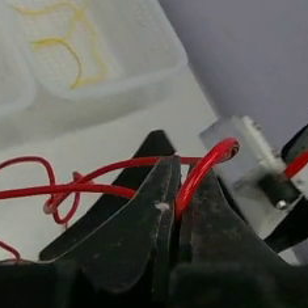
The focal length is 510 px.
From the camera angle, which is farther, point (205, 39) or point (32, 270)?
point (205, 39)

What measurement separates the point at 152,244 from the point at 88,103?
2.237 ft

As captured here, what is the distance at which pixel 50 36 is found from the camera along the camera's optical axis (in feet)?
2.495

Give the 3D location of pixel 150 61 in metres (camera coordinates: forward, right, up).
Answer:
(0.793, -0.005, 0.145)

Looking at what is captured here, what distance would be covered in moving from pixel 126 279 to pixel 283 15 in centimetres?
84.2

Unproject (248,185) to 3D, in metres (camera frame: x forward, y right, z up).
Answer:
(0.283, 0.053, -0.017)

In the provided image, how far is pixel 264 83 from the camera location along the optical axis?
0.897 m

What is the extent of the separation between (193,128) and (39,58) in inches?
11.09

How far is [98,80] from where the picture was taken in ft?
2.558

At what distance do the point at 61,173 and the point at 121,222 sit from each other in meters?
0.591

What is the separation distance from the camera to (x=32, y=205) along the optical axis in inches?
25.14

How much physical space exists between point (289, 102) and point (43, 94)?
455mm

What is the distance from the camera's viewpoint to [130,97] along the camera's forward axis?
0.812 meters

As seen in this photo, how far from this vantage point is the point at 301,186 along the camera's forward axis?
27.6cm

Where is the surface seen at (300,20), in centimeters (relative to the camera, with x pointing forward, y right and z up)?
(82.0, 24.4, 22.2)

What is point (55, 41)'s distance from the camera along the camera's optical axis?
2.495 ft

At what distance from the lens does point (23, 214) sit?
626mm

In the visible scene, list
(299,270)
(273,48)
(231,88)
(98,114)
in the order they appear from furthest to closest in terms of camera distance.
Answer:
(231,88), (273,48), (98,114), (299,270)

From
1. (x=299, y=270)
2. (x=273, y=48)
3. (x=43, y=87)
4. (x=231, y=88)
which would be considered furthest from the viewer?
(x=231, y=88)

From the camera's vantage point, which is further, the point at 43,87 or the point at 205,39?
the point at 205,39

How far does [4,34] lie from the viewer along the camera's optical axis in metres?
0.588

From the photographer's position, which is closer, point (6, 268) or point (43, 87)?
point (6, 268)

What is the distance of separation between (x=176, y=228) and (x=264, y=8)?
0.832 m
